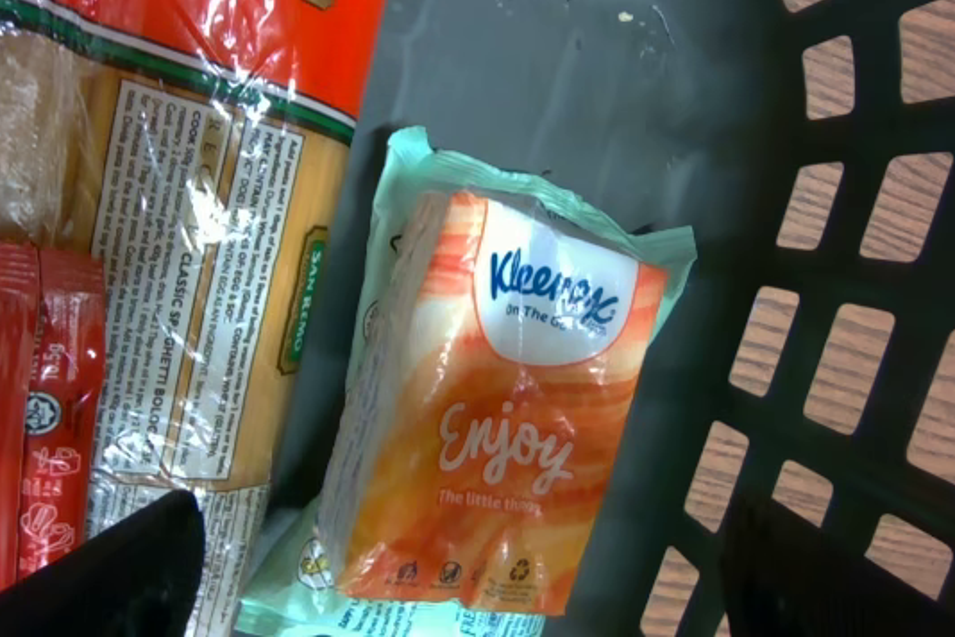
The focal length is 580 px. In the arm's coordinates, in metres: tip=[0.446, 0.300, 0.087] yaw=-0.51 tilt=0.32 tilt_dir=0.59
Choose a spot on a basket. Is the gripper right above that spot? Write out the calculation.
Basket: pixel (875, 262)
Going straight down, the gripper lands at: (432, 491)
Error right in the picture ~ 0.094 m
Error up in the picture ~ 0.041 m
Picture right, in the arm's axes = (cos(yaw), sin(yaw)) = (cos(-0.51), sin(-0.51)) = (0.873, -0.488)
Picture up, in the arm's axes = (-sin(yaw), cos(yaw)) = (0.488, 0.873)
Move = error right * picture right + error up * picture up = 0.094 * (0.873, -0.488) + 0.041 * (0.488, 0.873) = (0.102, -0.010) m
Goal = tip + move = (0.446, 0.300) + (0.102, -0.010) = (0.548, 0.290) m
Length of the move = sqrt(0.102**2 + (-0.010)**2) = 0.102 m
Lined up (within 0.02 m)? 0.102 >= 0.02, so no
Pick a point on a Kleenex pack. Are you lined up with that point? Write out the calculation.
Kleenex pack: pixel (499, 405)
Going straight down, the gripper lands at: (432, 491)
Error right in the picture ~ 0.013 m
Error up in the picture ~ 0.014 m
Picture right, in the arm's axes = (cos(yaw), sin(yaw)) = (cos(-0.51), sin(-0.51)) = (0.873, -0.488)
Picture up, in the arm's axes = (-sin(yaw), cos(yaw)) = (0.488, 0.873)
Move = error right * picture right + error up * picture up = 0.013 * (0.873, -0.488) + 0.014 * (0.488, 0.873) = (0.018, 0.006) m
Goal = tip + move = (0.446, 0.300) + (0.018, 0.006) = (0.464, 0.306) m
Length of the move = sqrt(0.018**2 + 0.006**2) = 0.019 m
Lined up (within 0.02 m)? 0.019 < 0.02, so yes
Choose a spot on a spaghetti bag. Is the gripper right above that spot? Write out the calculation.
Spaghetti bag: pixel (195, 226)
Going straight down, the gripper lands at: (432, 491)
Error right in the picture ~ -0.045 m
Error up in the picture ~ 0.047 m
Picture right, in the arm's axes = (cos(yaw), sin(yaw)) = (cos(-0.51), sin(-0.51)) = (0.873, -0.488)
Picture up, in the arm's axes = (-sin(yaw), cos(yaw)) = (0.488, 0.873)
Move = error right * picture right + error up * picture up = -0.045 * (0.873, -0.488) + 0.047 * (0.488, 0.873) = (-0.016, 0.063) m
Goal = tip + move = (0.446, 0.300) + (-0.016, 0.063) = (0.430, 0.363) m
Length of the move = sqrt((-0.016)**2 + 0.063**2) = 0.065 m
Lined up (within 0.02 m)? 0.065 >= 0.02, so no
